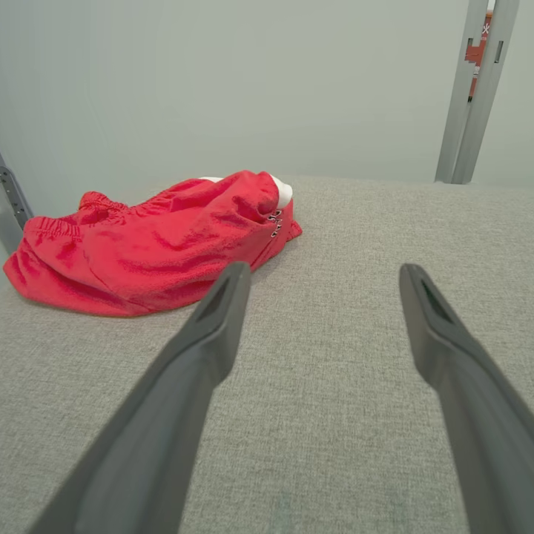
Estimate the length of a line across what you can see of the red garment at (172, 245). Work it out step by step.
Real size ≈ 24.7 cm
Edges: (3, 268), (300, 228)
Size in pixels = √((300 − 3)² + (268 − 228)²) = 300 px
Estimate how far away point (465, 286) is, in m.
0.268
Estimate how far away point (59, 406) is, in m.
0.199
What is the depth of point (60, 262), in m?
0.263
